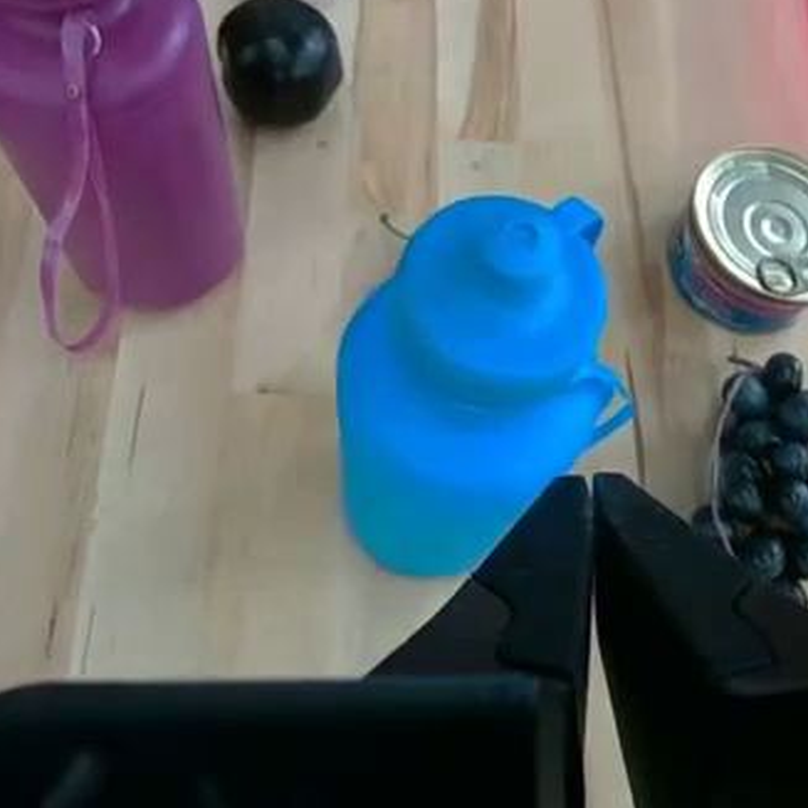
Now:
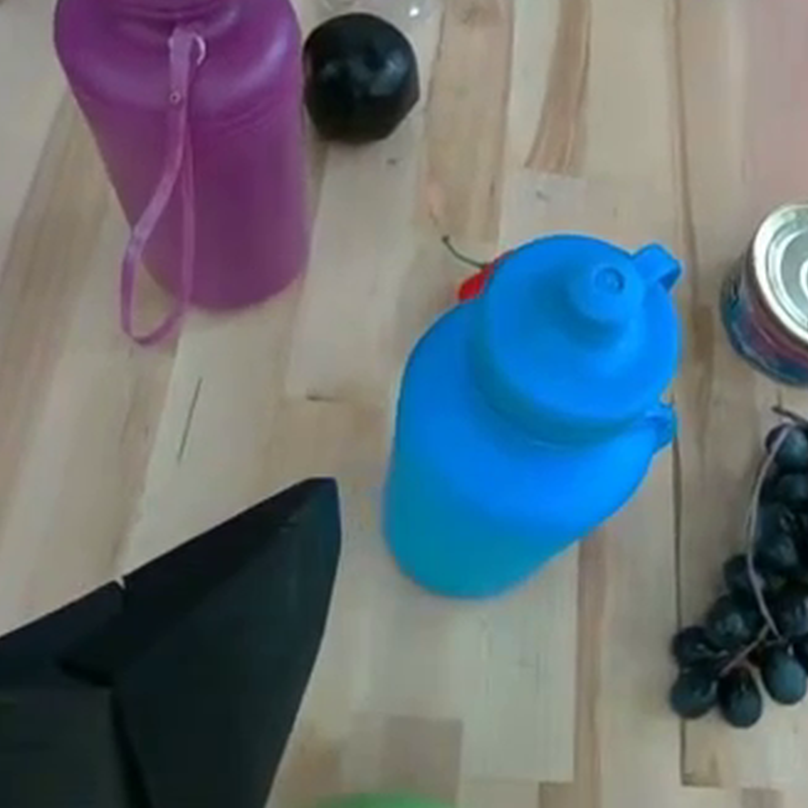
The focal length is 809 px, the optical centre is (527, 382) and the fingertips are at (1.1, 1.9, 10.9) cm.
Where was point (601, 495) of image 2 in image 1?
[548, 456]
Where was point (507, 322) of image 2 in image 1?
[428, 289]
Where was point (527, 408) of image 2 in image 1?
[458, 375]
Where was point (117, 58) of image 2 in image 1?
[7, 54]
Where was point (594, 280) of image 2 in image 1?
[507, 237]
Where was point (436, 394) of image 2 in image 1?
[372, 371]
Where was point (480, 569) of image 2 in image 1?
[441, 543]
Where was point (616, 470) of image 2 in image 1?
[560, 430]
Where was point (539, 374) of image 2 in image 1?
[464, 338]
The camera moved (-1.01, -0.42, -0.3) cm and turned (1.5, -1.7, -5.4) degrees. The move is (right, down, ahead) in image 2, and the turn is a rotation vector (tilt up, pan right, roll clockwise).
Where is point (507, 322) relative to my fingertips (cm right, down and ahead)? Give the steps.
In image 1: (428, 289)
Lens distortion: small
With the camera's turn undone = (428, 289) rotated by (-1.5, 1.7, 5.4) degrees = (461, 303)
Shift in x = 461 - 507 = -46 px
Pixels from centre = 461 - 527 = -66 px
Depth = (focal length * move right - pixels from centre * move ahead) / shift = (809 * (-1.01) - (-66) * (-0.3)) / (-46) = (-817.09 - 19.8) / (-46) = -836.89 / (-46) = 18.2 cm
Right of the camera = (x - centre x) * depth / focal length = (507 - 527) * 18.2 / 809 = -0.4 cm
Down from the camera = (y - centre y) * depth / focal length = (322 - 382) * 18.2 / 809 = -1.3 cm
From the fingertips = (right, down, depth) - fingertips = (-0.4, -1.3, 18.2) - (1.1, 1.9, 10.9) = (-1.5, -3.2, 7.3) cm
Between the fingers? no
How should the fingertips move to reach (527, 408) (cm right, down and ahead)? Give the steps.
In image 1: (458, 375)
Lens distortion: small
With the camera's turn undone = (458, 375) rotated by (-1.5, 1.7, 5.4) degrees = (482, 391)
Shift in x = 482 - 527 = -45 px
Pixels from centre = 482 - 527 = -45 px
Depth = (focal length * move right - pixels from centre * move ahead) / shift = (809 * (-1.01) - (-45) * (-0.3)) / (-45) = (-817.09 - 13.5) / (-45) = -830.59 / (-45) = 18.5 cm
Right of the camera = (x - centre x) * depth / focal length = (527 - 527) * 18.5 / 809 = 0.0 cm
Down from the camera = (y - centre y) * depth / focal length = (408 - 382) * 18.5 / 809 = 0.6 cm
From the fingertips = (right, down, depth) - fingertips = (0.0, 0.6, 18.5) - (1.1, 1.9, 10.9) = (-1.1, -1.3, 7.6) cm
Between the fingers? no
